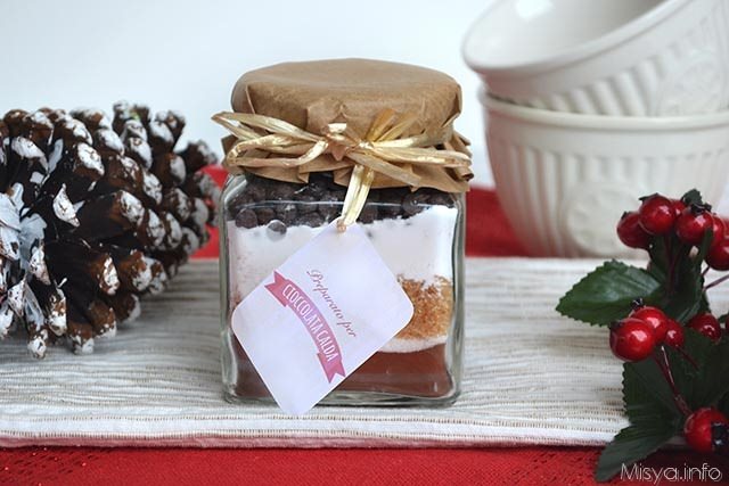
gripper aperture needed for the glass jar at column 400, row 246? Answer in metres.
approx. 0.078 meters
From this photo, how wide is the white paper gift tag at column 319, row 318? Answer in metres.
approx. 0.040 meters
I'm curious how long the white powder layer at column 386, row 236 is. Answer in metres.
approx. 0.069 meters
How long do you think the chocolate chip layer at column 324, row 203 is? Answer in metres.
approx. 0.071 meters
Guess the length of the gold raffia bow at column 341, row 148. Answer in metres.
approx. 0.080 meters
